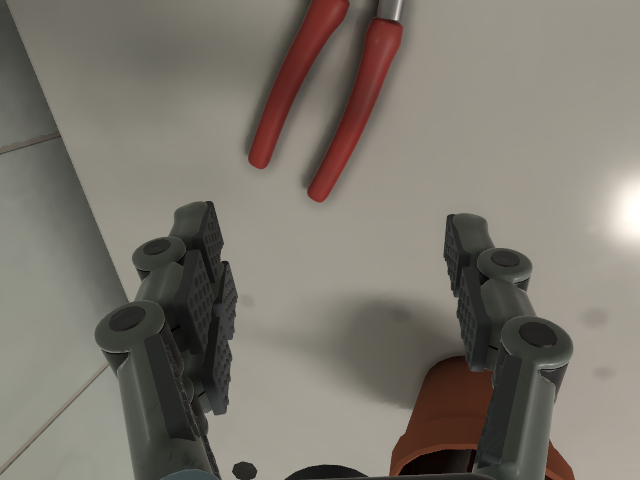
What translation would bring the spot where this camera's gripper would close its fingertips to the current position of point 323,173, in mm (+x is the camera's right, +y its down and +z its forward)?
(-3, -42, 80)

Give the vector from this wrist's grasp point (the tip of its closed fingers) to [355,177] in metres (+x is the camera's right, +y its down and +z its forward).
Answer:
(0.016, -0.041, 0.089)

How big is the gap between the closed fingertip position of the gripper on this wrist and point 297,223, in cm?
11.8

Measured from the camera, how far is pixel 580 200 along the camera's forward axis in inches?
8.16

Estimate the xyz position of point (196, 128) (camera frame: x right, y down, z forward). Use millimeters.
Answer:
(-77, -70, 249)

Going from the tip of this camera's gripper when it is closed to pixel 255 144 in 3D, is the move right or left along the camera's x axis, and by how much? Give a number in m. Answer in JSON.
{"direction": "left", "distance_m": 0.042}

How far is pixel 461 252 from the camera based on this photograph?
0.403 feet

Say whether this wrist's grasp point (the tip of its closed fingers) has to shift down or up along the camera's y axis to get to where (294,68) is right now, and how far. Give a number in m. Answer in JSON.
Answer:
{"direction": "up", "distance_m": 0.092}

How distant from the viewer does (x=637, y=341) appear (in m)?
0.235

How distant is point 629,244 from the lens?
0.211 meters

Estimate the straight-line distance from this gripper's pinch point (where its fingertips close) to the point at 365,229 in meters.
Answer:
0.107

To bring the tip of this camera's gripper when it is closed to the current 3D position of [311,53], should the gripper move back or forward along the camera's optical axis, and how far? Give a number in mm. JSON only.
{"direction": "forward", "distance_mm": 52}

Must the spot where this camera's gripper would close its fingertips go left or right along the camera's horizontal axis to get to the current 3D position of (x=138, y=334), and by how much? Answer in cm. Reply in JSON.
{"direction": "left", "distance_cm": 4.4}

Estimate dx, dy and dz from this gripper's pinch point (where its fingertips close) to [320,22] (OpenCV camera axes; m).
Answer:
(-0.005, -0.107, 0.042)

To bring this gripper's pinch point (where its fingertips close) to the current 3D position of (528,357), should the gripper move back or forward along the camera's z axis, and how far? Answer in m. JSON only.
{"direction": "back", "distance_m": 0.059}

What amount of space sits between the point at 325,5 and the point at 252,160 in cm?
9.0

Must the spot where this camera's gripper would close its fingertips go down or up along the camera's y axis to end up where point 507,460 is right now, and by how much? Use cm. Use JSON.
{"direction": "down", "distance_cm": 3.4}

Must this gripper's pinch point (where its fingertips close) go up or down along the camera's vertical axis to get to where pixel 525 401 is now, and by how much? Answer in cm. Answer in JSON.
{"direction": "down", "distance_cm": 2.8}
